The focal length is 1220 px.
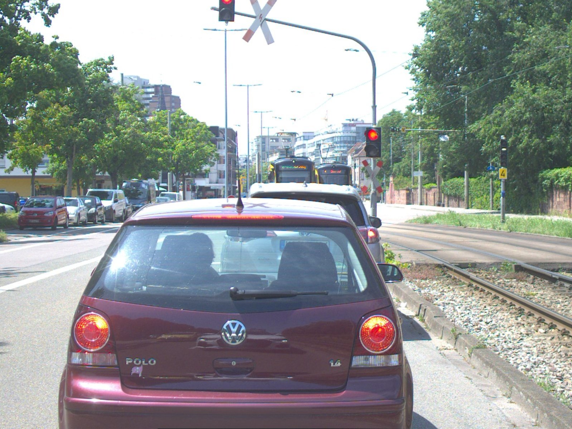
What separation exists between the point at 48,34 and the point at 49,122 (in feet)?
45.8

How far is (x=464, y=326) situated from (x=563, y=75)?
59.4 meters

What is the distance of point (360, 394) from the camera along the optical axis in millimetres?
5281

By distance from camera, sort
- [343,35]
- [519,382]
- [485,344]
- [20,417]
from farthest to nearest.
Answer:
[343,35], [485,344], [519,382], [20,417]

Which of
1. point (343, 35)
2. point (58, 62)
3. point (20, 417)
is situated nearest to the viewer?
point (20, 417)

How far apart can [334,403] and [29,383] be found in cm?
504

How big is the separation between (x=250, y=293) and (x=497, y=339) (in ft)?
25.2

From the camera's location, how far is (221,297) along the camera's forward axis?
5.82 meters

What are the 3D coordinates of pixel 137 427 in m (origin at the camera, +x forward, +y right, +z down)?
(5.18, -0.63, 0.89)

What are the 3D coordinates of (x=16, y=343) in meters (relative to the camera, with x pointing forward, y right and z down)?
(12.18, -2.68, 1.28)

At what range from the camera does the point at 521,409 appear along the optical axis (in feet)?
29.4

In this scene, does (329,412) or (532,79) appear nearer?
(329,412)

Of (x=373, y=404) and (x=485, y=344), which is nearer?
(x=373, y=404)

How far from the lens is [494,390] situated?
9834 mm

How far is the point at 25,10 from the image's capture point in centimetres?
5053

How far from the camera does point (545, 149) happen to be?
224ft

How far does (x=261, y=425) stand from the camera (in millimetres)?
5141

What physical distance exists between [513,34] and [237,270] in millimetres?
71149

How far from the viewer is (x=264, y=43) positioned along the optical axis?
3000cm

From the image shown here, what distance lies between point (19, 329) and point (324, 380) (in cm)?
874

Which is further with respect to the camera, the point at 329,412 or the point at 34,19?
the point at 34,19

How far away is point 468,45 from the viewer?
71.6m

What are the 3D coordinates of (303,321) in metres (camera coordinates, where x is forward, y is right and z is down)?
(5.28, 0.07, 0.46)
